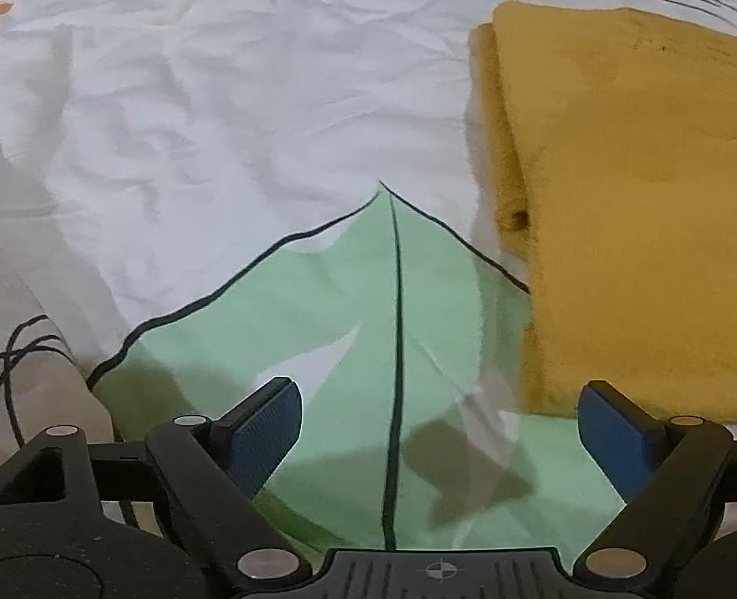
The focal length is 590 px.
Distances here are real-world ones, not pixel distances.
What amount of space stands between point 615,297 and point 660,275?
0.063 ft

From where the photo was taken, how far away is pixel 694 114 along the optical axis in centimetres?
20.7

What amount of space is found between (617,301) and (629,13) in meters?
0.186

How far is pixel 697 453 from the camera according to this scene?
8.3 cm

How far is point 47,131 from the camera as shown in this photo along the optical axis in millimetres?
273

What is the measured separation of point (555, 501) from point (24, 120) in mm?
318

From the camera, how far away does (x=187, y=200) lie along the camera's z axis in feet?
0.788

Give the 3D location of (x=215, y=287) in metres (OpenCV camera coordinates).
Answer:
(-0.058, -0.004, 0.218)

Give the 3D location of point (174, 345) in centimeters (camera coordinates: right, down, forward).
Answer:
(-7.1, 1.7, 20.6)

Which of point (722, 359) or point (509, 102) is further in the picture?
point (509, 102)

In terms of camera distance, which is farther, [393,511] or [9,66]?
[9,66]

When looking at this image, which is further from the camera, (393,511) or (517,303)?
(517,303)

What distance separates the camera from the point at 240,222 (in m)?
0.231

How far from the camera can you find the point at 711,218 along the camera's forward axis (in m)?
0.180

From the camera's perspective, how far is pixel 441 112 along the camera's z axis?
25.8 centimetres

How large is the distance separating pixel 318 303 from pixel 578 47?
0.165 m

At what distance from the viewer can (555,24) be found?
253 millimetres
